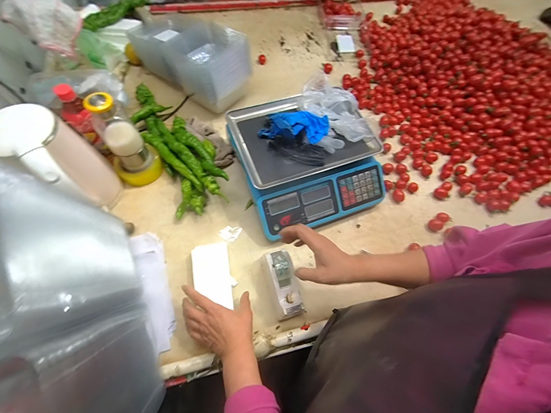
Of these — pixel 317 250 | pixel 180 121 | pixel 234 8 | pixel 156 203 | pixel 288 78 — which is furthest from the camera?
pixel 234 8

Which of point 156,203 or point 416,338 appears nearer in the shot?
point 416,338

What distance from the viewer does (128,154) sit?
569 millimetres

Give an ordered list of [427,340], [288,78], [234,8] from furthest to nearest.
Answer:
1. [234,8]
2. [288,78]
3. [427,340]

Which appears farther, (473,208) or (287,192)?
(473,208)

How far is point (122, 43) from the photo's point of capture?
839 millimetres

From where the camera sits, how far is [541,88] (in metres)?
0.841

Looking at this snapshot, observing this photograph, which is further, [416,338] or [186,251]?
[186,251]

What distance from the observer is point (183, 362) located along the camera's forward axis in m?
0.476

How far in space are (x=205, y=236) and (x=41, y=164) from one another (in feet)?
1.074

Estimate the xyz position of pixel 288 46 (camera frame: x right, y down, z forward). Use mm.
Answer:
(49, -621, 967)

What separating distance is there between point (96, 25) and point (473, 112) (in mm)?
1252

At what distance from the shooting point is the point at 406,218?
0.673m

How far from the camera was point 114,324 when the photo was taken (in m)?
0.365

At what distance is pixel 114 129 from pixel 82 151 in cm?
7.5

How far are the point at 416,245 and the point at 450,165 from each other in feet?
0.983

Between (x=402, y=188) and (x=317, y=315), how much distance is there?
0.413 m

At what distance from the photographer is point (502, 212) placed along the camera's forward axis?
69.6cm

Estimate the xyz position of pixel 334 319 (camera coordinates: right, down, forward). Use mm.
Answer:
(107, 205, 458)

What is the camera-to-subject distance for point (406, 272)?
0.406 metres

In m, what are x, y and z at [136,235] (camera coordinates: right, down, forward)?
(-0.320, 0.067, 0.574)

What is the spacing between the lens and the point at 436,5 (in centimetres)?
107.2

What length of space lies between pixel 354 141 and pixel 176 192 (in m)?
0.464
